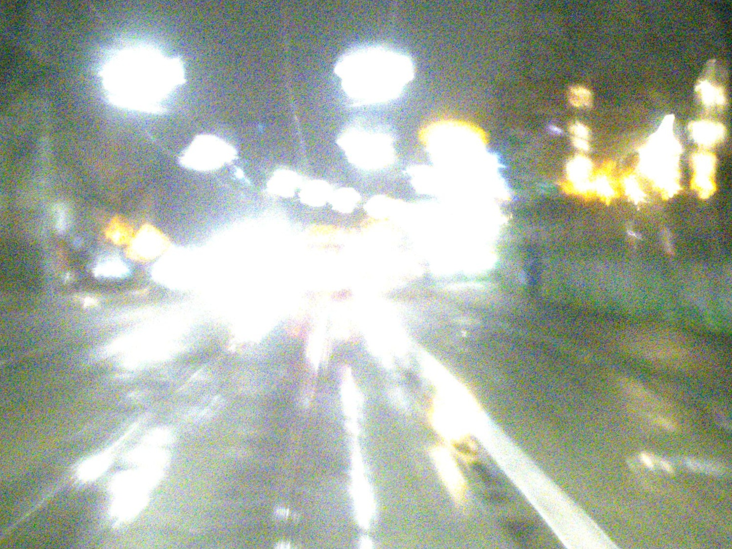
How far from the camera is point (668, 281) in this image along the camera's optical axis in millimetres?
34283

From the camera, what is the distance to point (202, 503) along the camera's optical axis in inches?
408

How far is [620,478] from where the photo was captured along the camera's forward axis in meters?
11.6

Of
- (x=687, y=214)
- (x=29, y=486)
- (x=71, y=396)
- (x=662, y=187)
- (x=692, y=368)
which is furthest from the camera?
(x=662, y=187)

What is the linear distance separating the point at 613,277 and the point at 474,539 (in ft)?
105

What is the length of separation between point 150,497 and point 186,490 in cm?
33

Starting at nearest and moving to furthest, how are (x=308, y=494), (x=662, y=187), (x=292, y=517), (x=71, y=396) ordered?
(x=292, y=517) < (x=308, y=494) < (x=71, y=396) < (x=662, y=187)

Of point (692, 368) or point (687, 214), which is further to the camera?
point (687, 214)

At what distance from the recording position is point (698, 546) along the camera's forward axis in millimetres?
8624

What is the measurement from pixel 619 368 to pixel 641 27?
1206 inches

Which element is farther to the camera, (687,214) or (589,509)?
(687,214)

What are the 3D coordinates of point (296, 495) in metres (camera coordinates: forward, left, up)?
(10.38, 0.42, -1.35)

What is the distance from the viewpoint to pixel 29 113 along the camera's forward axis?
4325 cm

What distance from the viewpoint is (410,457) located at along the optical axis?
12414 mm

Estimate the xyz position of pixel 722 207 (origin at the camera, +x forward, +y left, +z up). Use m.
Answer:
(27.97, -5.88, 1.10)

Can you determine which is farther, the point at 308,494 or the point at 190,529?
the point at 308,494

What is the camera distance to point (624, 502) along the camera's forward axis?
407 inches

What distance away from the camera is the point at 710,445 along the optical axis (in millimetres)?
13220

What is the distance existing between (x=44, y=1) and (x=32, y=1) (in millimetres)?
349

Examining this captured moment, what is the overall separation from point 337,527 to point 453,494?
1.60m

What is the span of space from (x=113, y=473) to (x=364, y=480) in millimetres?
1854

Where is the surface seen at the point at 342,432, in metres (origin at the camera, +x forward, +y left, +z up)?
(13.74, 0.19, -1.27)

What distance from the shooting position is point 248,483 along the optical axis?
435 inches
